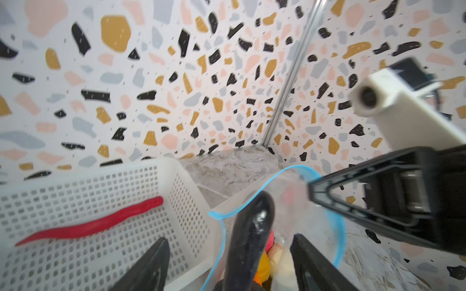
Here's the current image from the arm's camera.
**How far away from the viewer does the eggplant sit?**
18.5 cm

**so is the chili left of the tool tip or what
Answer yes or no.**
Yes

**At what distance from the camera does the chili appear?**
32.5 cm

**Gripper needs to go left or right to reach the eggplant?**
Right

